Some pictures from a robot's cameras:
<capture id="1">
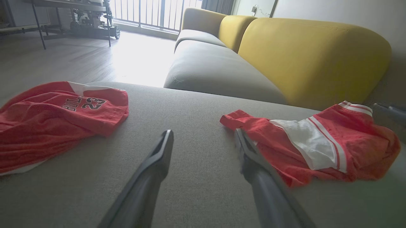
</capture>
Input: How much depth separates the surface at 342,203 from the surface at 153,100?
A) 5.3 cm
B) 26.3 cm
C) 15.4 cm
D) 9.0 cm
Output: C)
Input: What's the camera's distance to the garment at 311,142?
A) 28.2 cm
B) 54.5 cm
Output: A)
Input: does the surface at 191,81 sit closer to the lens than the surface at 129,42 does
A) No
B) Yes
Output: B)
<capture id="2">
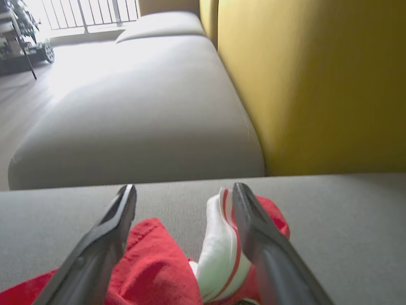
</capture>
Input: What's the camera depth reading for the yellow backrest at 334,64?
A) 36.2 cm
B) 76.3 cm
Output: A)
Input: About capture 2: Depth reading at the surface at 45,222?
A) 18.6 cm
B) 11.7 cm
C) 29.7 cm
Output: C)
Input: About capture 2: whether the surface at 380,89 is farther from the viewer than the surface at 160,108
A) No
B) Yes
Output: A)
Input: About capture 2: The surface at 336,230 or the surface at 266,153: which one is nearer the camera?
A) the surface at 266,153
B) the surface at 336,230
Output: B)
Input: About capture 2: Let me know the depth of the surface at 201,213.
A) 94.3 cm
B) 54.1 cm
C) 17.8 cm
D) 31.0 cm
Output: D)
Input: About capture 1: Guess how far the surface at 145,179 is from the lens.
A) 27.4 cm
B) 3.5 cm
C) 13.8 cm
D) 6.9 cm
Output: D)
